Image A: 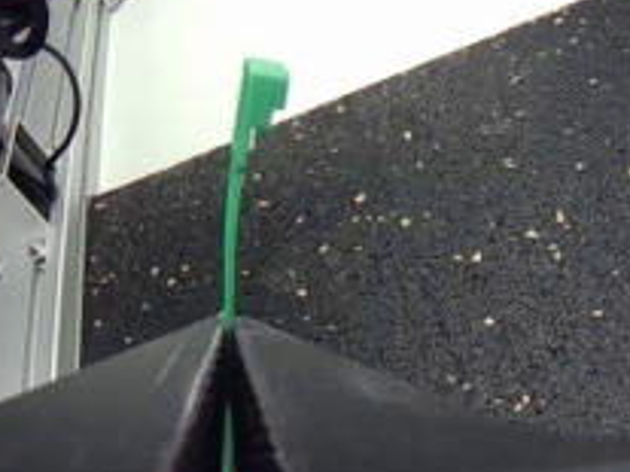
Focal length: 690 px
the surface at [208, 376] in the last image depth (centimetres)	8.2
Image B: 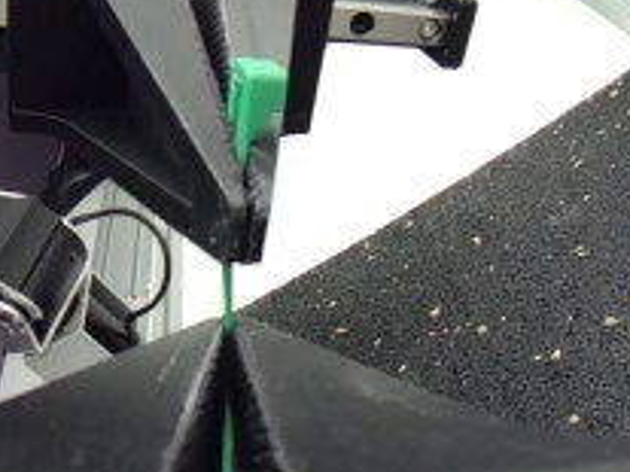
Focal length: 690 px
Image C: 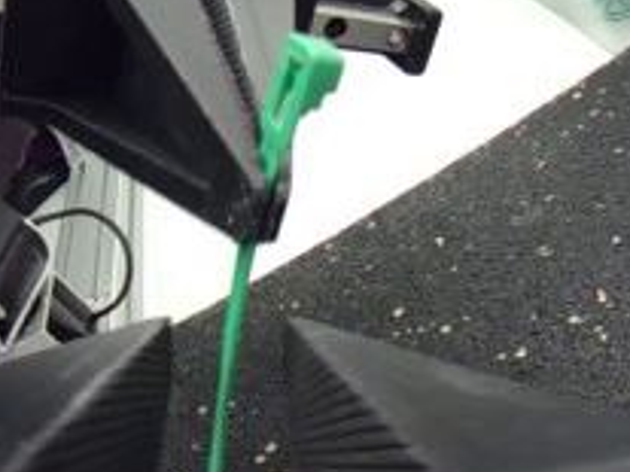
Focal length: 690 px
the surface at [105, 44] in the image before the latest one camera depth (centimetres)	13.5
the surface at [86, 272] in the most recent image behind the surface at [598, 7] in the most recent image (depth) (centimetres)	13.3
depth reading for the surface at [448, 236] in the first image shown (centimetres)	37.6
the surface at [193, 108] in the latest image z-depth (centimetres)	10.3
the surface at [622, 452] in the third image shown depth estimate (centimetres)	4.7
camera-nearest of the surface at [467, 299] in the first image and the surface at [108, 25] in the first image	surface at [467, 299] in the first image
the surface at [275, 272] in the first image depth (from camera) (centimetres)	40.2
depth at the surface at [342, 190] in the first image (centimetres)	42.2
